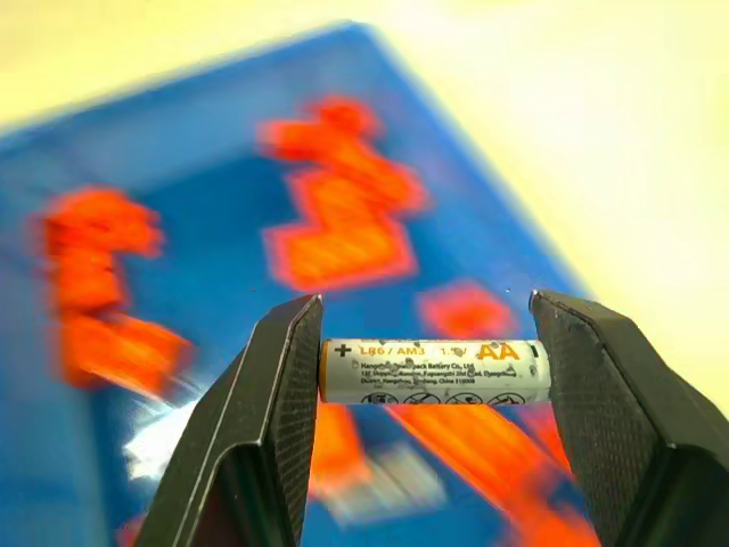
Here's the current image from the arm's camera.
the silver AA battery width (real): 1.3 centimeters
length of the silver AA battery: 4.6 centimeters
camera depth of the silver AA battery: 9.2 centimeters
